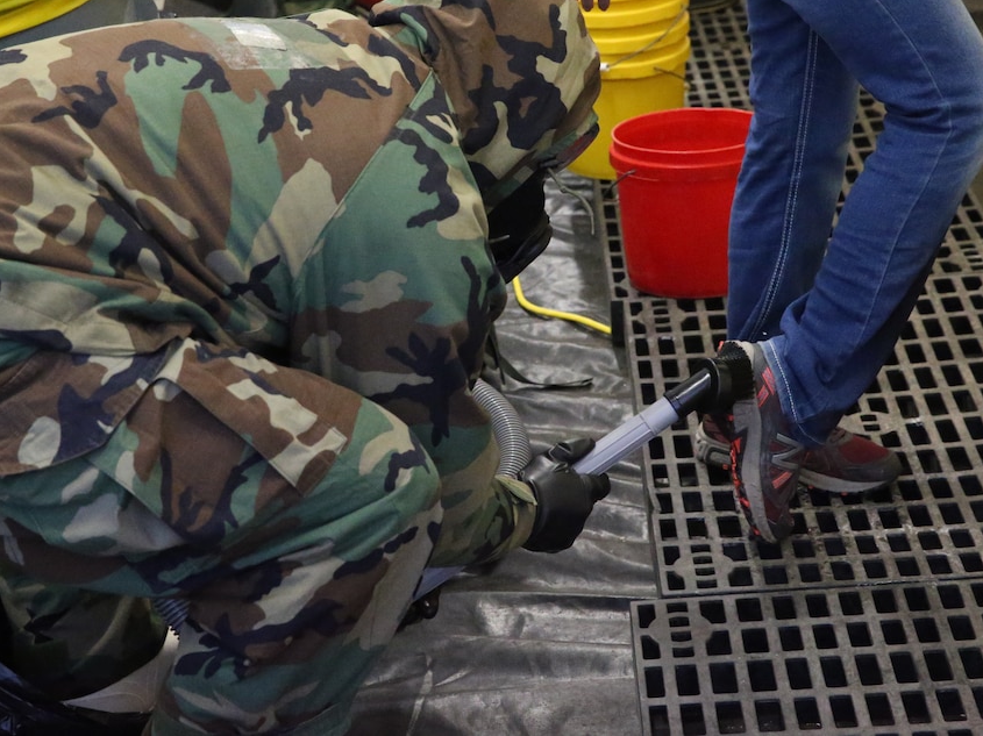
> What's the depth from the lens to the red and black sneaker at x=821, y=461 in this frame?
That's 248.4 cm.
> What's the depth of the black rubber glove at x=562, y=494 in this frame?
That's 226.9 cm.
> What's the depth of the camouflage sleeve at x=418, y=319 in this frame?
That's 192.3 cm.
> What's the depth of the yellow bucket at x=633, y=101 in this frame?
That's 331.3 cm.
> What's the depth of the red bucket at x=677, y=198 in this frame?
That's 284.4 cm.
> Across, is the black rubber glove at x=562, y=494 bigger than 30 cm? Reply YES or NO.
NO.
